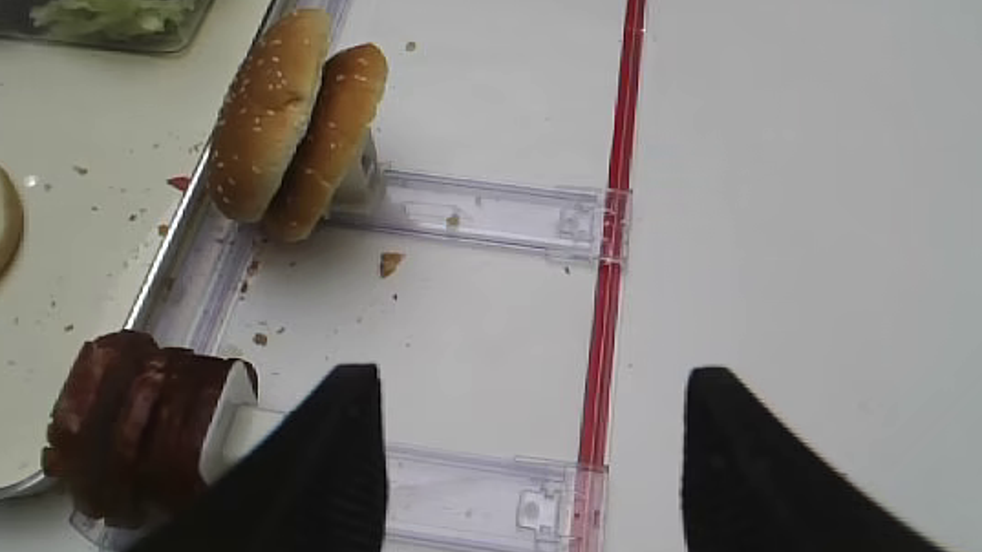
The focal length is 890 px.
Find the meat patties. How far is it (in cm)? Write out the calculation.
Pixel: (138, 415)
Endpoints: (63, 390), (200, 455)
Span in the image = √((200 − 63)² + (455 − 390)²) = 152 px
Actual span ≈ 4.7 cm
Depth = focal length × actual span / span in the image = 890 × 4.7 / 152 = 27.5 cm
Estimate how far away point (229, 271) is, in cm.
39.2
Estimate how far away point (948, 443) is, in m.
0.356
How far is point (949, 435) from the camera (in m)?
0.358
